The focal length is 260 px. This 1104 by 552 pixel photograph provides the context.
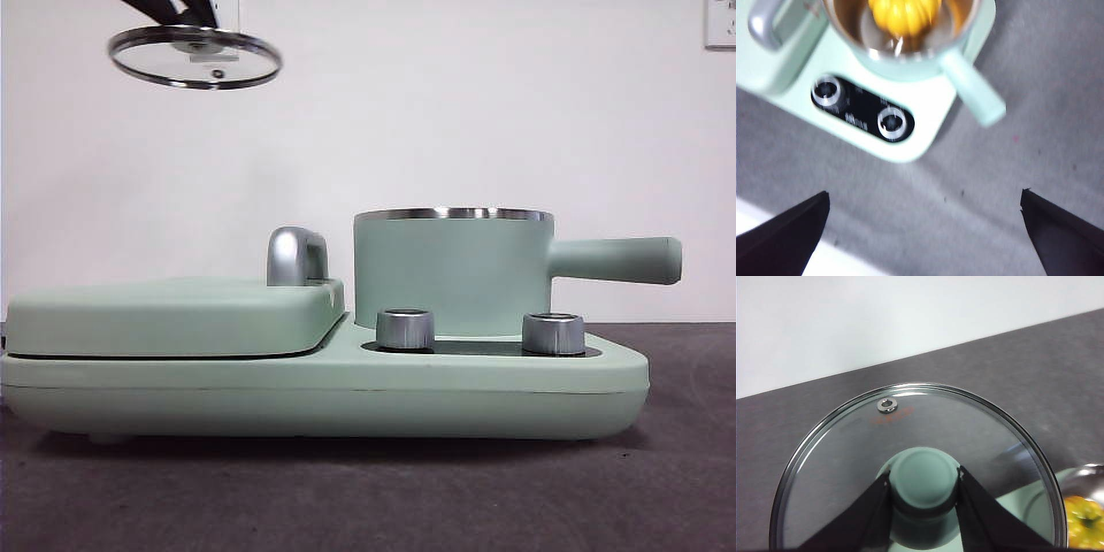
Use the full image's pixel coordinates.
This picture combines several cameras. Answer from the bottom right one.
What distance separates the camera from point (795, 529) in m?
0.142

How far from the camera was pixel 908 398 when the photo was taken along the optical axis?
0.177 meters

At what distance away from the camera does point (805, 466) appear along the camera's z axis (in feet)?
0.511

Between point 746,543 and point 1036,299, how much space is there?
0.761 meters

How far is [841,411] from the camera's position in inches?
6.64

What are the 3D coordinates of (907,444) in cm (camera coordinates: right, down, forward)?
(-1.1, 2.0, 17.3)

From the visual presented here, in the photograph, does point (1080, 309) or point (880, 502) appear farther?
point (1080, 309)

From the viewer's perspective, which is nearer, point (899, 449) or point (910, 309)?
point (899, 449)

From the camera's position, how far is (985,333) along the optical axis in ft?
2.182

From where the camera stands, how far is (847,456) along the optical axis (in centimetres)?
16.4

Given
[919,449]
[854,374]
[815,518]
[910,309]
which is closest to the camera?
[919,449]

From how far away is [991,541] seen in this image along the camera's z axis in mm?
72

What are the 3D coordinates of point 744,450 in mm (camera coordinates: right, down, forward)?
(-320, 64, 466)

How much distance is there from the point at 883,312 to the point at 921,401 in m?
0.382

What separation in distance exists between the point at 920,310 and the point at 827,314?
0.589 ft

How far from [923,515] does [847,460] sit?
0.077 metres

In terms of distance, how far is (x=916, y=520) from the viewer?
108mm

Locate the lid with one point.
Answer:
[909,449]
